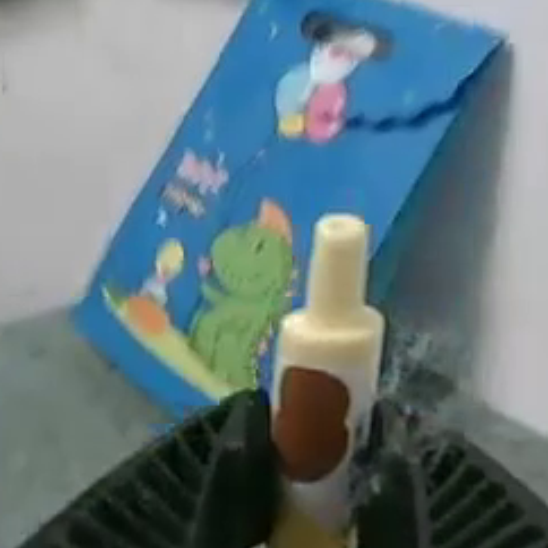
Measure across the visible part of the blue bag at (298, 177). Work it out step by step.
Real size ≈ 25.7 cm
Opposite edges: (167, 408), (399, 3)
Apparent size = √((399 - 167)² + (408 - 3)²) = 467 px
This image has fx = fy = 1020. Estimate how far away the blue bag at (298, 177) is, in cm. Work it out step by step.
Depth = focal length × real size / apparent size = 1020 × 25.7 / 467 = 56.1 cm
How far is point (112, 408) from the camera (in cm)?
57.8
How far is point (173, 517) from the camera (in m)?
0.10
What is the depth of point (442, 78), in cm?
53.1
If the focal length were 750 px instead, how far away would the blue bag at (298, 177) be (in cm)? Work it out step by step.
Depth = focal length × real size / apparent size = 750 × 25.7 / 467 = 41.3 cm
